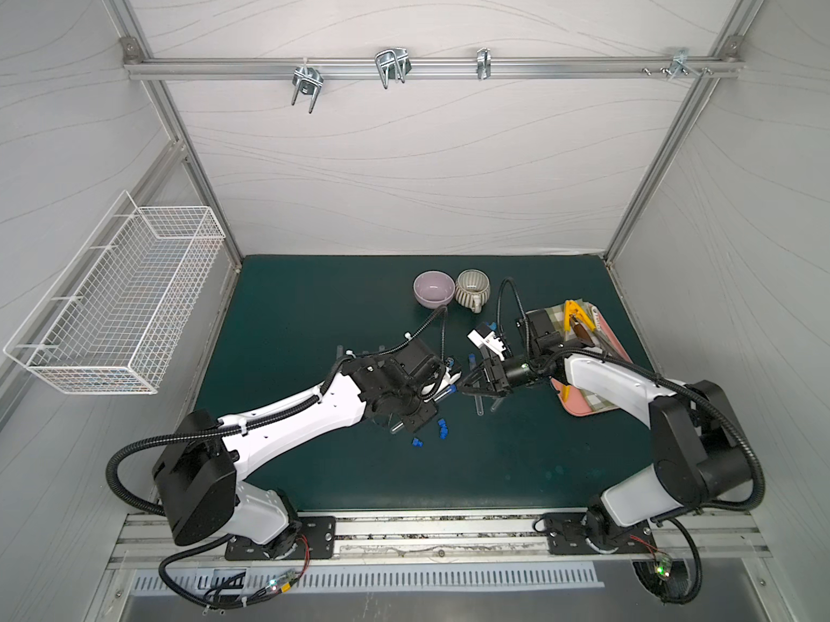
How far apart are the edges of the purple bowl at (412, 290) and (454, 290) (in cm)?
11.7
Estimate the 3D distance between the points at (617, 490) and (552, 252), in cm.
80.5
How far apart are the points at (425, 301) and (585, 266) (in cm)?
55.7
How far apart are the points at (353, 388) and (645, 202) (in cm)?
99.7
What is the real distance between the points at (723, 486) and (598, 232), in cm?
89.7
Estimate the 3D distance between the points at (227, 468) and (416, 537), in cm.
49.6
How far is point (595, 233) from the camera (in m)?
1.216
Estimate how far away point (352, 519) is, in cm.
78.1
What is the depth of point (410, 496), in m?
0.796
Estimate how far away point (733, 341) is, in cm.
81.1
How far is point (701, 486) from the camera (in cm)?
44.4
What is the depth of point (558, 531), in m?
0.751
